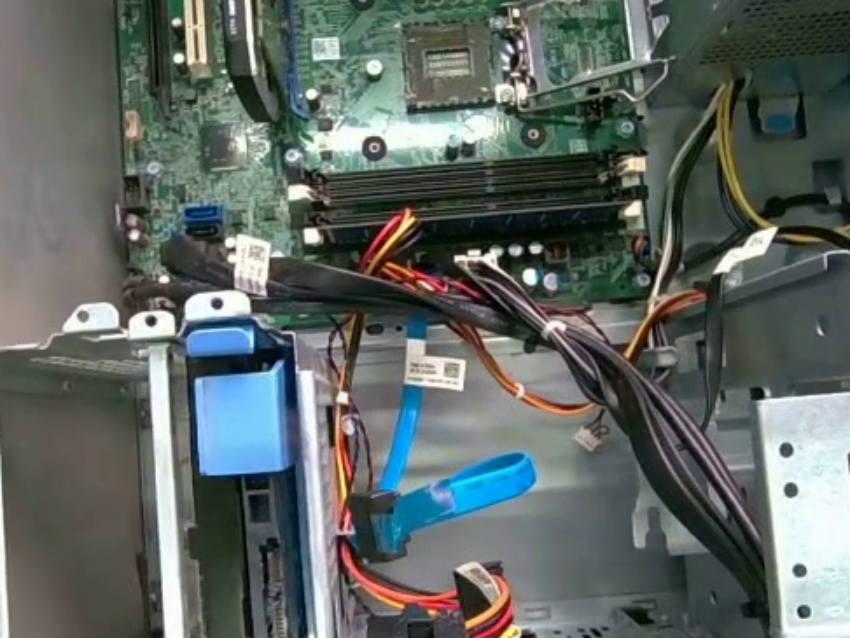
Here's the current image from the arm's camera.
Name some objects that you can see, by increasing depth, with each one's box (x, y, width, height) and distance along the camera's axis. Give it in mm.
blue plastic latch: [185, 323, 70, 35]; 178 mm
blue plastic latch: [192, 362, 102, 115]; 181 mm
silver metal bracket: [128, 311, 49, 32]; 181 mm
silver metal bracket: [184, 290, 68, 37]; 181 mm
silver metal bracket: [61, 302, 60, 32]; 182 mm
blue plastic latch: [373, 453, 164, 101]; 212 mm
black cable bundle: [163, 234, 355, 103]; 251 mm
black cable bundle: [656, 114, 61, 180]; 316 mm
blue plastic latch: [763, 114, 33, 21]; 330 mm

